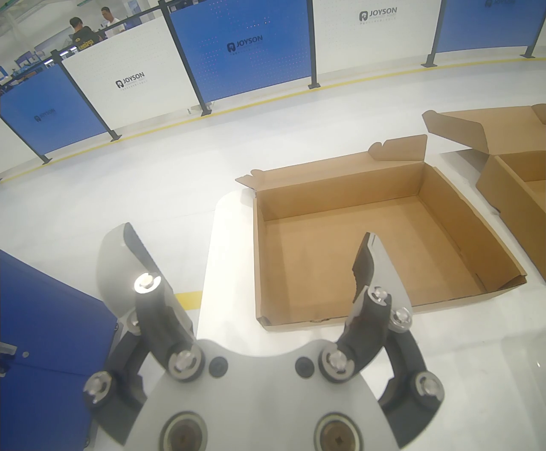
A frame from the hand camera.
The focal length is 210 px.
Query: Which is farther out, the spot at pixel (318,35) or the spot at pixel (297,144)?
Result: spot at pixel (318,35)
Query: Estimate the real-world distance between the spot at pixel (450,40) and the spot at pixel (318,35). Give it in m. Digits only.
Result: 1.61
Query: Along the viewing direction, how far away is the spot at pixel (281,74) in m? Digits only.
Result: 2.54
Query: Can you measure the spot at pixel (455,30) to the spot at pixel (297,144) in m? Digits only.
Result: 2.45
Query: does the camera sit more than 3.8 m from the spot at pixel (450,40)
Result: no
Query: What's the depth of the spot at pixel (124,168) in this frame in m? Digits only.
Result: 2.34
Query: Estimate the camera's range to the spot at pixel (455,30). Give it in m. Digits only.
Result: 2.03
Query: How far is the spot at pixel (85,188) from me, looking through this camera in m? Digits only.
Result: 2.25
